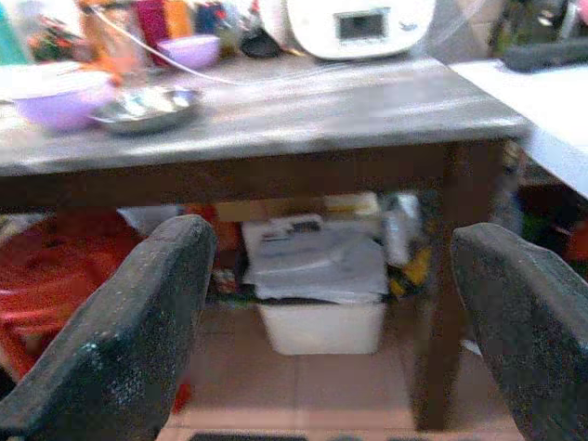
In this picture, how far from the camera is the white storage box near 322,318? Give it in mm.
about 923 mm

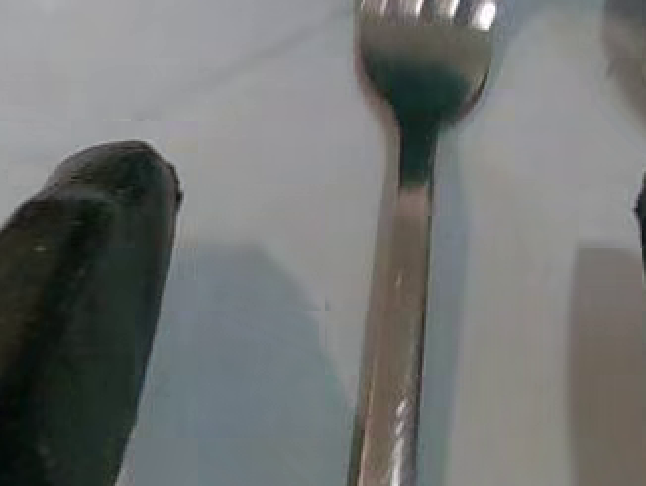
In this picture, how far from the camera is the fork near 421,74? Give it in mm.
about 133 mm

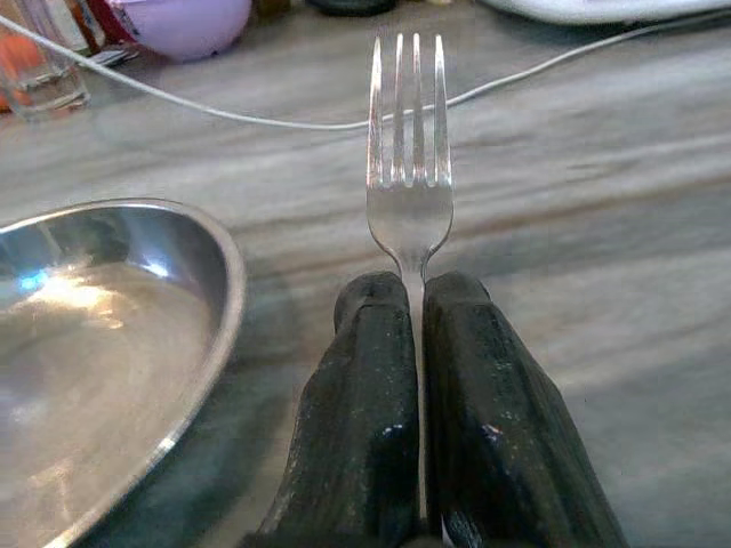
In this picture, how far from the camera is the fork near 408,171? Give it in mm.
about 131 mm

